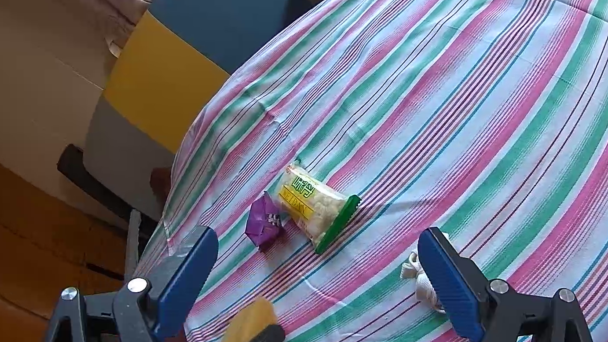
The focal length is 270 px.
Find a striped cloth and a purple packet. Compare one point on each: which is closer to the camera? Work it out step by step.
Striped cloth: pixel (484, 87), depth ≈ 19.6 cm
Purple packet: pixel (264, 226), depth ≈ 25.6 cm
Compare the depths: 19.6 < 25.6
Answer: striped cloth
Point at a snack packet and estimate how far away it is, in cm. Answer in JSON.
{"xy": [318, 208], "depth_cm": 23.8}
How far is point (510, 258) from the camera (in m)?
0.130
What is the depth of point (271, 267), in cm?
27.2
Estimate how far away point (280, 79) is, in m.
0.421
